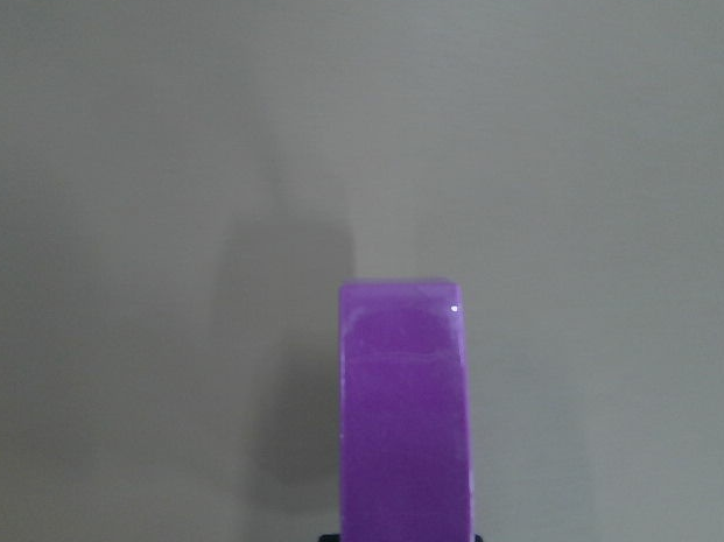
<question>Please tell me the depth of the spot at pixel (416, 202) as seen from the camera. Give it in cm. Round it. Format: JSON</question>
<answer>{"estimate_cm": 20}</answer>
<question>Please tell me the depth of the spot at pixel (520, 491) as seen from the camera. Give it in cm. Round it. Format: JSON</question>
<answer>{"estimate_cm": 21}</answer>
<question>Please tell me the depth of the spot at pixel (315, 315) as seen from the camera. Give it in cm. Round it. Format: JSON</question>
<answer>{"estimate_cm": 20}</answer>
